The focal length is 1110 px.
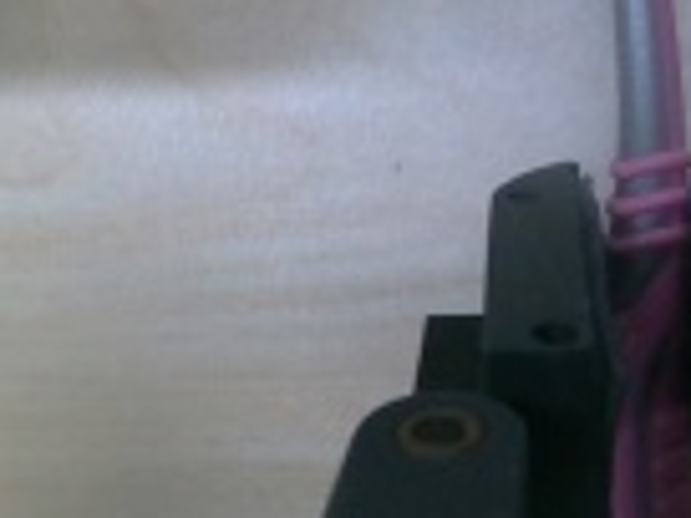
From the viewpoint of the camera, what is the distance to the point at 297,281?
0.424ft

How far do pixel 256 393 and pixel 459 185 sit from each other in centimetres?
3.3

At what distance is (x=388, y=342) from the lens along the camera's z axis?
0.126m

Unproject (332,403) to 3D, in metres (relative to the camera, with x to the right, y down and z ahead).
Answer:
(-0.001, 0.016, 0.128)

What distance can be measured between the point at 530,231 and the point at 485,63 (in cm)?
3.9

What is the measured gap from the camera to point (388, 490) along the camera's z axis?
0.218 feet

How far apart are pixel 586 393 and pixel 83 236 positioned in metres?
0.080

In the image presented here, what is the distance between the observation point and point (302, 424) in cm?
12.9

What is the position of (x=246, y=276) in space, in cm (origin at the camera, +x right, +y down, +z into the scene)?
(-1.1, 0.2, 13.1)

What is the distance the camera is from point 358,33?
12.6cm

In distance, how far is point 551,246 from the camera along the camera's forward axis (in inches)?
3.37

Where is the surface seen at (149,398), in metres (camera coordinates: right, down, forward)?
(-0.022, 0.016, 0.135)

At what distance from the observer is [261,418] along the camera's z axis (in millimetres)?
131

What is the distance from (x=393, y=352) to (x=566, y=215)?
41 mm

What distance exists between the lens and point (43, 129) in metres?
0.140

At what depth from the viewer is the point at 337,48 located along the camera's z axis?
0.127 meters
